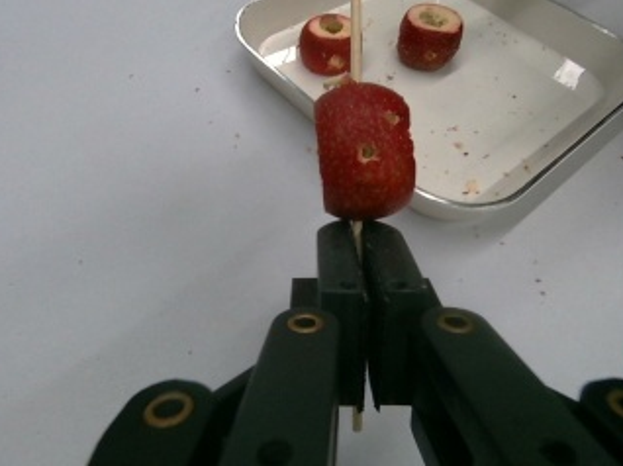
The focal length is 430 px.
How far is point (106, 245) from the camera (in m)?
0.15
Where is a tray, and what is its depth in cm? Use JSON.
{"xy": [520, 108], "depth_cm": 19.5}
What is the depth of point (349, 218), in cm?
9.7
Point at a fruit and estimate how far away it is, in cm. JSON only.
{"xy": [361, 112], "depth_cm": 8.7}
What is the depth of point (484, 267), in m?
0.15
